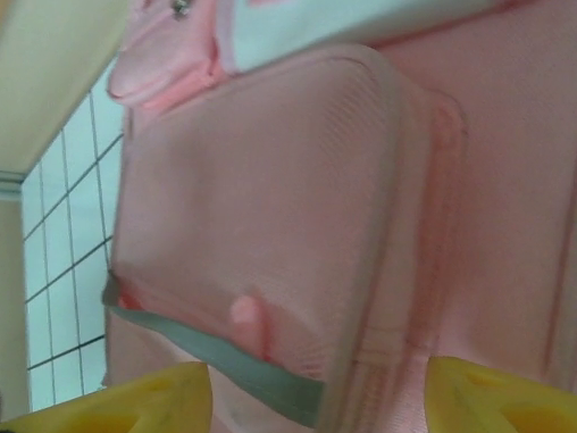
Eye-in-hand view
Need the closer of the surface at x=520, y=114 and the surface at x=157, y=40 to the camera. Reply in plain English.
That would be the surface at x=520, y=114.

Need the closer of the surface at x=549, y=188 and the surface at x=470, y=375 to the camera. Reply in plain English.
That would be the surface at x=470, y=375.

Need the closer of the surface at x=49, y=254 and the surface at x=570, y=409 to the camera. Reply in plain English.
That would be the surface at x=570, y=409.

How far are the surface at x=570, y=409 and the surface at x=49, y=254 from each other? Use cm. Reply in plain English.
About 69.4 centimetres.

